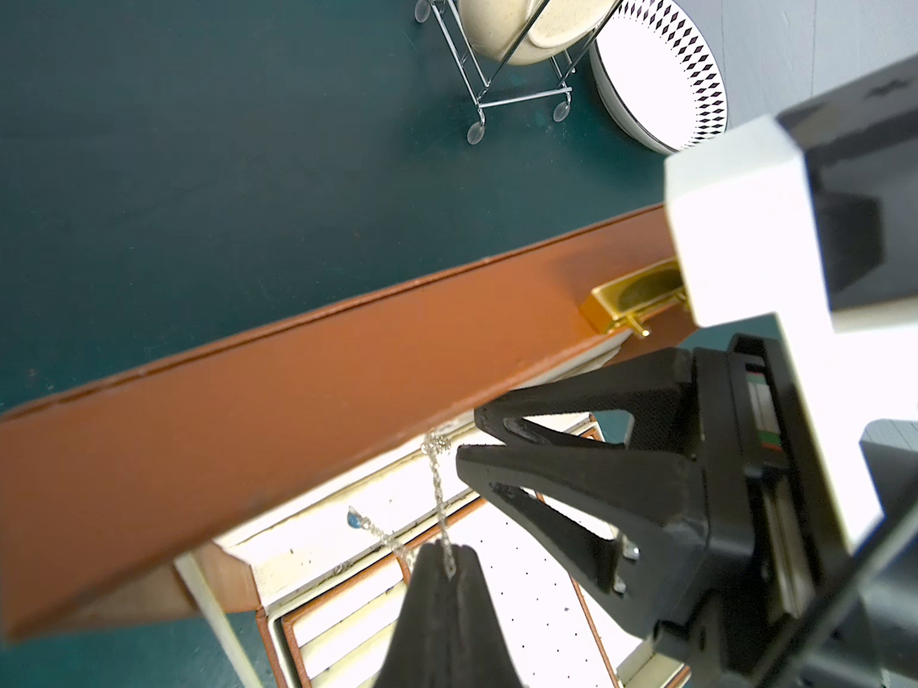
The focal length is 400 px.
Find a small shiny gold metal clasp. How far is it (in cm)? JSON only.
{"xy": [631, 299], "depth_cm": 9.0}
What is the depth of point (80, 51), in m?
0.248
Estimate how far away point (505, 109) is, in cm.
38.2
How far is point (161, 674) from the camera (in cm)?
20.8
